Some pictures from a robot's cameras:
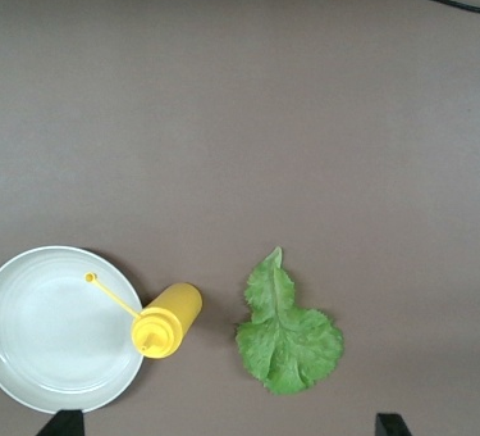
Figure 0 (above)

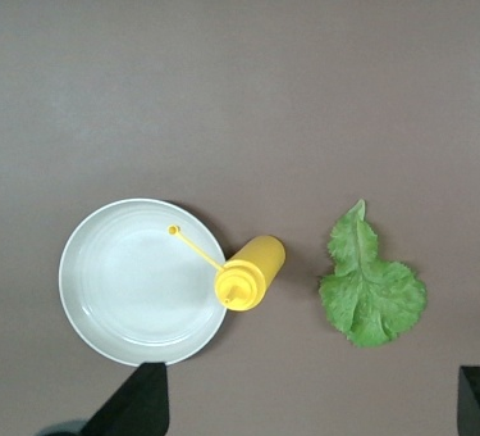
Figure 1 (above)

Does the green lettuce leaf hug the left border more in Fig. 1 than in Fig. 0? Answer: no
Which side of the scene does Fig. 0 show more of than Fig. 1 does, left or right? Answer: right
